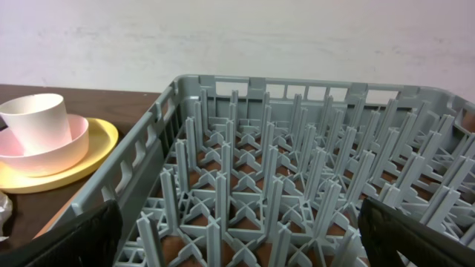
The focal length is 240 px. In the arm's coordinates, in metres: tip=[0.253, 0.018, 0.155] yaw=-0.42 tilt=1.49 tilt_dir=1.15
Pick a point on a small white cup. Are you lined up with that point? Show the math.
Small white cup: at (33, 114)
Going straight down, the gripper lands: below the image
Error right in the image ≈ -0.269 m
Error up in the image ≈ 0.219 m
Image right, in the arm's axes = (cos(yaw), sin(yaw)) = (cos(-0.42), sin(-0.42)) = (0.913, -0.408)
Image up, in the arm's axes = (-sin(yaw), cos(yaw)) = (0.408, 0.913)
Move = error right × image right + error up × image up = -0.269 × (0.913, -0.408) + 0.219 × (0.408, 0.913) = (-0.156, 0.310) m
Target = tip + move = (0.253, 0.018) + (-0.156, 0.310) = (0.097, 0.328) m
Length of the move = √((-0.156)² + 0.310²) = 0.347 m
Lined up (within 0.02 m)? 0.347 ≥ 0.02, so no
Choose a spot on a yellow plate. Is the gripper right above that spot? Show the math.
Yellow plate: at (17, 184)
Going straight down, the gripper lands: below the image
Error right in the image ≈ -0.288 m
Error up in the image ≈ 0.172 m
Image right, in the arm's axes = (cos(yaw), sin(yaw)) = (cos(-0.42), sin(-0.42)) = (0.913, -0.408)
Image up, in the arm's axes = (-sin(yaw), cos(yaw)) = (0.408, 0.913)
Move = error right × image right + error up × image up = -0.288 × (0.913, -0.408) + 0.172 × (0.408, 0.913) = (-0.193, 0.275) m
Target = tip + move = (0.253, 0.018) + (-0.193, 0.275) = (0.060, 0.293) m
Length of the move = √((-0.193)² + 0.275²) = 0.336 m
Lined up (within 0.02 m)? 0.336 ≥ 0.02, so no
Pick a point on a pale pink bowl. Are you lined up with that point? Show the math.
Pale pink bowl: at (47, 163)
Going straight down, the gripper lands: below the image
Error right in the image ≈ -0.254 m
Error up in the image ≈ 0.191 m
Image right, in the arm's axes = (cos(yaw), sin(yaw)) = (cos(-0.42), sin(-0.42)) = (0.913, -0.408)
Image up, in the arm's axes = (-sin(yaw), cos(yaw)) = (0.408, 0.913)
Move = error right × image right + error up × image up = -0.254 × (0.913, -0.408) + 0.191 × (0.408, 0.913) = (-0.154, 0.278) m
Target = tip + move = (0.253, 0.018) + (-0.154, 0.278) = (0.099, 0.296) m
Length of the move = √((-0.154)² + 0.278²) = 0.318 m
Lined up (within 0.02 m)? 0.318 ≥ 0.02, so no
